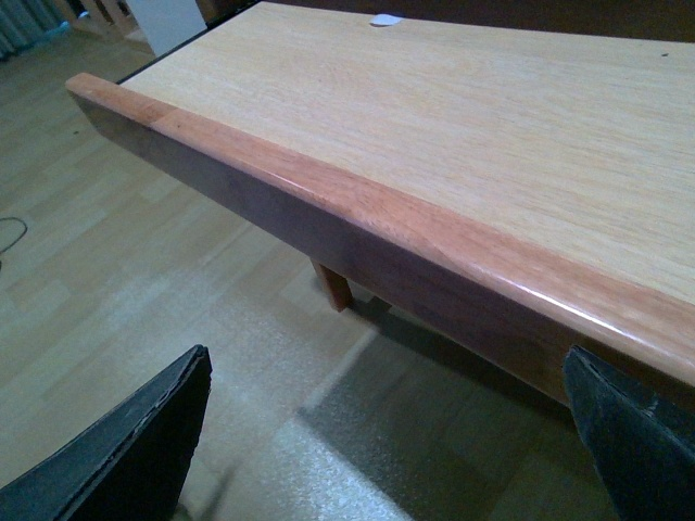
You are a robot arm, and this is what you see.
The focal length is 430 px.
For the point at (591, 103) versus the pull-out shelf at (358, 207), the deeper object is the point at (591, 103).
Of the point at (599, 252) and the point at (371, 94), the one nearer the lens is the point at (599, 252).
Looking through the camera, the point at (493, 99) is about 8.5 inches away.
